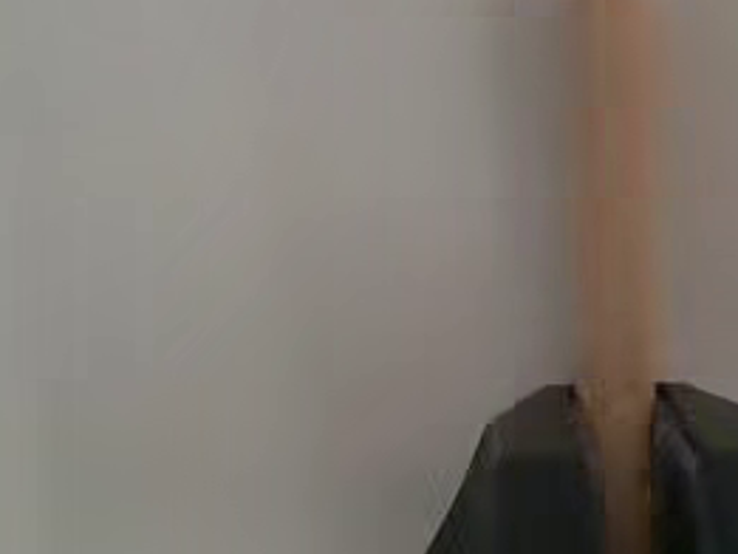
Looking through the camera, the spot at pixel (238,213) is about 11.0 centimeters away.
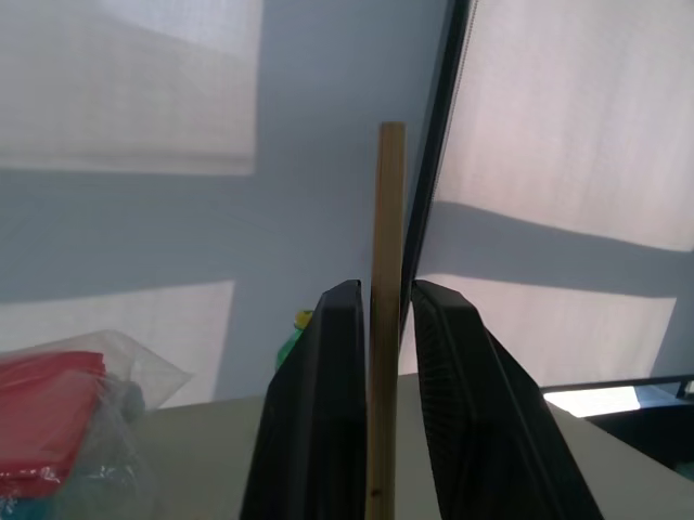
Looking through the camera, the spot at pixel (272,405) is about 6.4 centimeters away.
